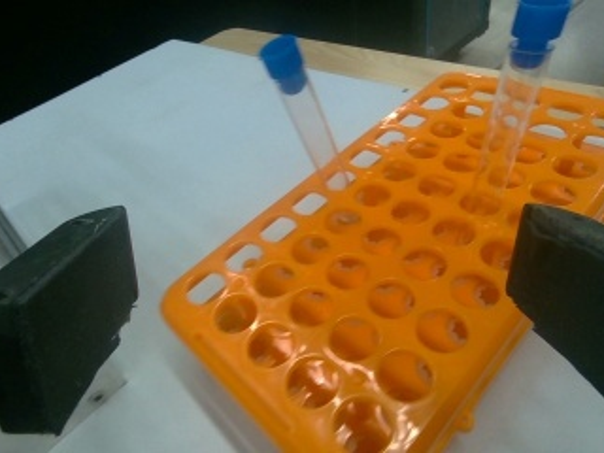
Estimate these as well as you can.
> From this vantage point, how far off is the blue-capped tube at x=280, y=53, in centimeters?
About 16.0 centimeters
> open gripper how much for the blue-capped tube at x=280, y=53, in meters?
About 0.013 meters
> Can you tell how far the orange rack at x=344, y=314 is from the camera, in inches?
About 6.3 inches
